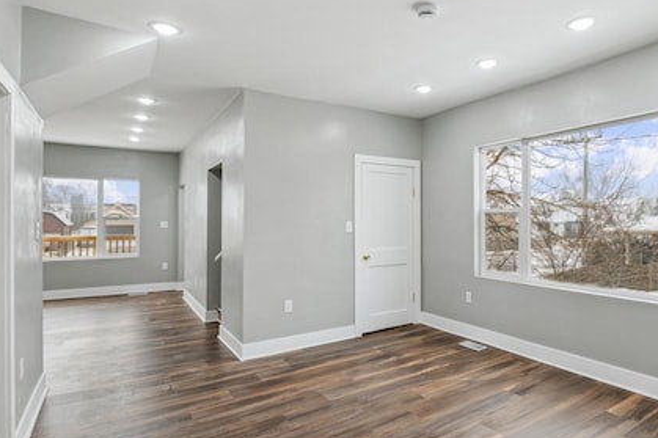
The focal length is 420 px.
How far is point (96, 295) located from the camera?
8.03 metres

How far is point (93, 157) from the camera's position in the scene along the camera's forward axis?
8.19m

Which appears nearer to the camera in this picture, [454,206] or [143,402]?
[143,402]

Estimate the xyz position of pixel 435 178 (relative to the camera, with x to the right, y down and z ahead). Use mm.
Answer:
(1351, -503, 5047)

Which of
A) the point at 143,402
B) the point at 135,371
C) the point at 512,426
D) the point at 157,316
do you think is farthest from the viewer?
the point at 157,316

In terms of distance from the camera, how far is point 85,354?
463 centimetres

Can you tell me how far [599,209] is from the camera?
3.33 metres

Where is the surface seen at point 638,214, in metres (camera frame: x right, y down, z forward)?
(2.49, -0.04, 3.02)

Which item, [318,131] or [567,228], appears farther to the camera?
[318,131]

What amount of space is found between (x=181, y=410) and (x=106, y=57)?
98.3 inches

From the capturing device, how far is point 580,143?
3.47m

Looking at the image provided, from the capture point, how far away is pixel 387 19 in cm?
276

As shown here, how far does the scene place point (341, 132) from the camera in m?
4.81

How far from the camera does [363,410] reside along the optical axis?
297 cm

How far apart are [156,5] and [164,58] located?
91 centimetres

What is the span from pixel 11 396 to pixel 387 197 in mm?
3705

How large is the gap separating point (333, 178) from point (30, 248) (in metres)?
2.66

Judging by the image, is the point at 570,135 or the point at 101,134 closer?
the point at 570,135

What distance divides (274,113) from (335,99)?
68 centimetres

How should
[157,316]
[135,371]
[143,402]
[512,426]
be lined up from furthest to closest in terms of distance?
[157,316]
[135,371]
[143,402]
[512,426]

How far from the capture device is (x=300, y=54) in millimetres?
3400

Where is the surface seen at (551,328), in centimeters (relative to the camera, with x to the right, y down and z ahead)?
(207, 102, 357)

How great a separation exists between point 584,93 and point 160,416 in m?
4.13
